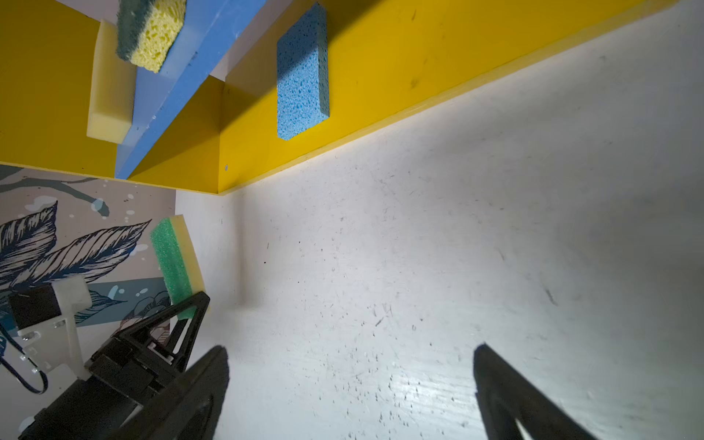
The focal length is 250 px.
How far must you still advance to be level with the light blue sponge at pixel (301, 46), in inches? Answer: 10.2 inches
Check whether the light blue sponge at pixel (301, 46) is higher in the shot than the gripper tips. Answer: yes
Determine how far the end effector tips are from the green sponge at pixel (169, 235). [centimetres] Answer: 28.8 centimetres
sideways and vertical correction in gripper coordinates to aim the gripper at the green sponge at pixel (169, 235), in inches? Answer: 8.4 inches to the left, 2.3 inches down
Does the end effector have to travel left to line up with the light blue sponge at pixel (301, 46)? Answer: yes
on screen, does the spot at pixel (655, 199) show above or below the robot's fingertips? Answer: above
